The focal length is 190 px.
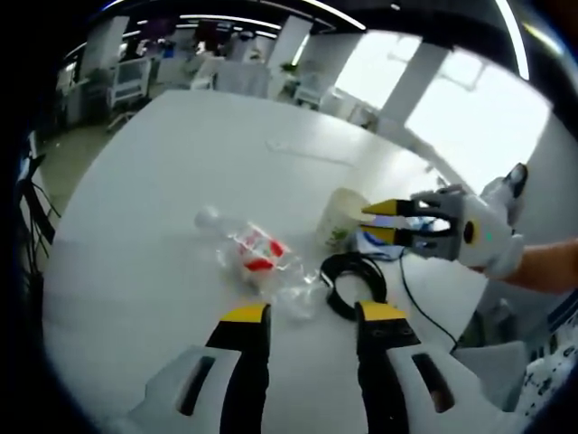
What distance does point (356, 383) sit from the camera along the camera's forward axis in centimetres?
16.6

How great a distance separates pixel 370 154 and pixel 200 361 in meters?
0.861

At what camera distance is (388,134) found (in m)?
1.393

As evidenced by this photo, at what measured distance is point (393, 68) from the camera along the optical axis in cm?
226.4

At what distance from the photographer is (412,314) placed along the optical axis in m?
0.270

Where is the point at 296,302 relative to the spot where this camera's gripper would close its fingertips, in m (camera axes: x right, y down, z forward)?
(-0.011, 0.046, 0.096)

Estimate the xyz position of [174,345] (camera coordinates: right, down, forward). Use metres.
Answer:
(-0.133, 0.123, 0.127)

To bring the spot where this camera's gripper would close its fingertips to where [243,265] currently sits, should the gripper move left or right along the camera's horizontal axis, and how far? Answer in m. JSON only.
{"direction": "left", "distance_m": 0.061}

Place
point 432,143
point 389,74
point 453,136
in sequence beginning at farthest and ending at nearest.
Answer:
point 389,74 → point 432,143 → point 453,136

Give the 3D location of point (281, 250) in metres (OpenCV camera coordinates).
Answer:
(-0.027, 0.028, 0.197)

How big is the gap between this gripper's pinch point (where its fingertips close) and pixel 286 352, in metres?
0.104

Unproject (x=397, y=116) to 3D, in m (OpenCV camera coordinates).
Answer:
(1.402, -1.660, 2.415)

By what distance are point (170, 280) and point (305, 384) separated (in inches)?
7.43

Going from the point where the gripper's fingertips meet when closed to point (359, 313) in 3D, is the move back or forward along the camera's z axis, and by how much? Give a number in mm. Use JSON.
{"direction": "back", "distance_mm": 28}

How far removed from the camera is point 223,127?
453 millimetres

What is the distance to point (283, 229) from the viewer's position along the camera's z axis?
292mm

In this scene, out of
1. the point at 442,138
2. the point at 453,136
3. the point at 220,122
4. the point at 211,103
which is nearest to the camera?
the point at 220,122

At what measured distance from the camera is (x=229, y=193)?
0.299 meters

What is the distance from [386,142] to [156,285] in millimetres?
1429

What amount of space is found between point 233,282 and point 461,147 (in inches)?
105.45

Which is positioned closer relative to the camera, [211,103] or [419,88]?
[211,103]

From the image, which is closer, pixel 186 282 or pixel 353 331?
pixel 186 282

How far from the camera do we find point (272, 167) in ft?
1.299

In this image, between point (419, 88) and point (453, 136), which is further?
point (419, 88)

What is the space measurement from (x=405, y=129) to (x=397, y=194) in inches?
97.84

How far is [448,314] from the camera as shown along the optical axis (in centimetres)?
30.1

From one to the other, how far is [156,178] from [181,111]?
14.77 inches
